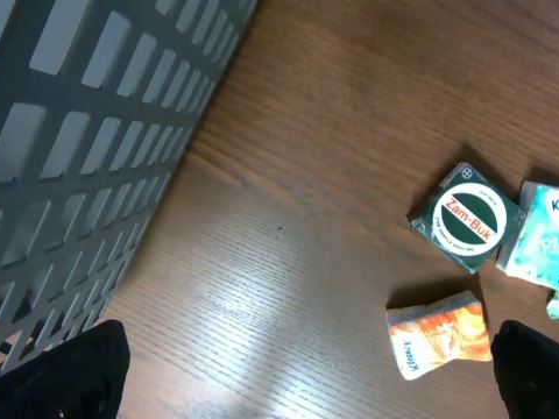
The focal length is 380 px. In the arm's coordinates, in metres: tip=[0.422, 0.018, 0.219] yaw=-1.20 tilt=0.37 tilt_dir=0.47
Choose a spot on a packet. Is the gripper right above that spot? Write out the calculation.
Packet: at (437, 331)
Spot straight below the gripper: (316, 226)
Gap right in the picture ≈ 0.094 m
Gap up in the picture ≈ -0.075 m
Picture right, in the arm's axes = (cos(yaw), sin(yaw)) = (cos(-1.20), sin(-1.20)) = (0.362, -0.932)
Picture up, in the arm's axes = (-sin(yaw), cos(yaw)) = (0.932, 0.362)
Move = gap right × picture right + gap up × picture up = 0.094 × (0.362, -0.932) + (-0.075) × (0.932, 0.362) = (-0.036, -0.115) m
Goal = tip + move = (0.422, 0.018) + (-0.036, -0.115) = (0.386, -0.097) m
Distance to move = √((-0.036)² + (-0.115)²) = 0.121 m
Lined up (within 0.02 m)? 0.121 ≥ 0.02, so no
